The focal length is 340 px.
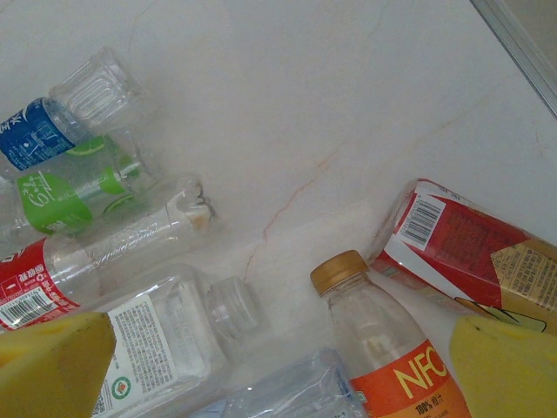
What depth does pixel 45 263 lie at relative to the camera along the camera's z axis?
0.234 m

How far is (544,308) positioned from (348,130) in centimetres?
19.4

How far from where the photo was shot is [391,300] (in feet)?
0.767

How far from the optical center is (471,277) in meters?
0.205

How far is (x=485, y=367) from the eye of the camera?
3.15 inches

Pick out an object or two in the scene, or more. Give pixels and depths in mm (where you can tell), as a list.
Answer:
- red-labelled pack [470,244]: 208 mm
- clear gold-capped bottle [383,348]
- clear white-labelled bottle [165,340]

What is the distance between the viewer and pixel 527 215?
0.273 m

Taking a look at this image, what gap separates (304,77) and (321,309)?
0.706 ft

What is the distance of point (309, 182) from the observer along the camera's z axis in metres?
0.297

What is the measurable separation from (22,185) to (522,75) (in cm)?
43.4

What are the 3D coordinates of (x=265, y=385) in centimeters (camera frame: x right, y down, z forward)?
(-0.7, 11.9, 22.9)

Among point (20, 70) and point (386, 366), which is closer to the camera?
point (386, 366)

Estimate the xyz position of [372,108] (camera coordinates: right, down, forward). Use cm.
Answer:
(8.7, -9.2, 31.3)

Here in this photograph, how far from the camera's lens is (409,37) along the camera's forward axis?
0.333 metres

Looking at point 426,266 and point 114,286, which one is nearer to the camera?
point 426,266

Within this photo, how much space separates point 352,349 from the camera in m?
0.222

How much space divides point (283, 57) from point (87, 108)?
18.5 cm

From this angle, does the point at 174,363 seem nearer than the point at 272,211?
Yes
